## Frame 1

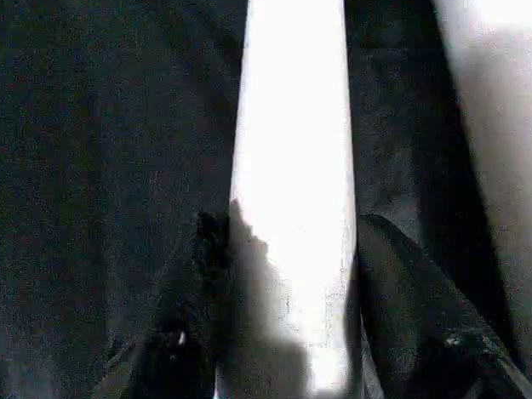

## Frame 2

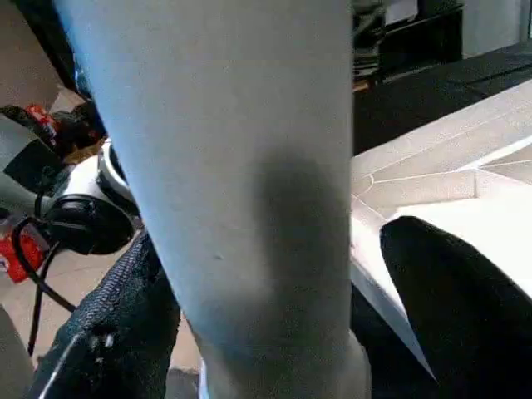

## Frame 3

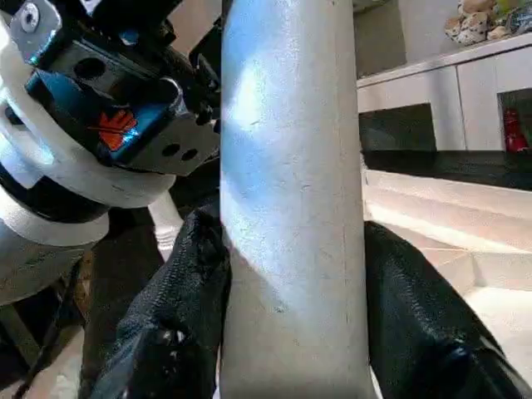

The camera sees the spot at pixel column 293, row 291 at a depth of 8.0 cm.
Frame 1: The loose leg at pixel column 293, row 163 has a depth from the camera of 9.3 cm.
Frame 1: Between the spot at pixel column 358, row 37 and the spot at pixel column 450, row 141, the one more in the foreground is the spot at pixel column 450, row 141.
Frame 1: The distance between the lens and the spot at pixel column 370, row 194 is 17.6 cm.
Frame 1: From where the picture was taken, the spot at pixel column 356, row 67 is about 20.1 cm away.
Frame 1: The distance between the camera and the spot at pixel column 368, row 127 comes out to 18.8 cm.
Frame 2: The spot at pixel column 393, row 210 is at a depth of 38.3 cm.
